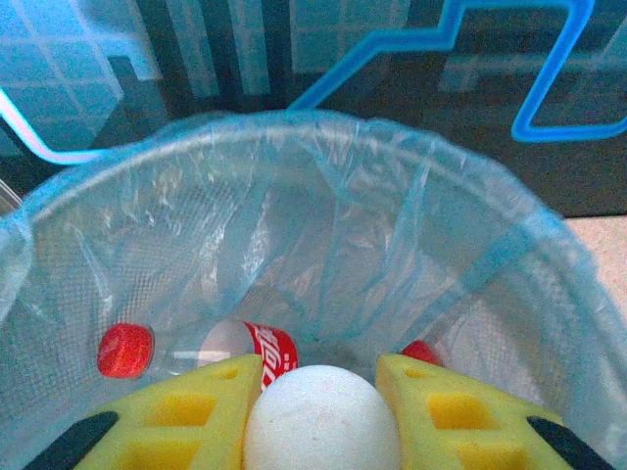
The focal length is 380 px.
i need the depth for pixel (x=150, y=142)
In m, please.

About 0.190 m

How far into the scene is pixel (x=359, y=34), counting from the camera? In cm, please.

About 29.4 cm

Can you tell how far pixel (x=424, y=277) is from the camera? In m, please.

About 0.220 m

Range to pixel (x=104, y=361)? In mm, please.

About 214 mm

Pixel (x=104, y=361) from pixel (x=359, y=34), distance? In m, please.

About 0.286 m

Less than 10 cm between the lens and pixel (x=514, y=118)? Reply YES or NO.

NO

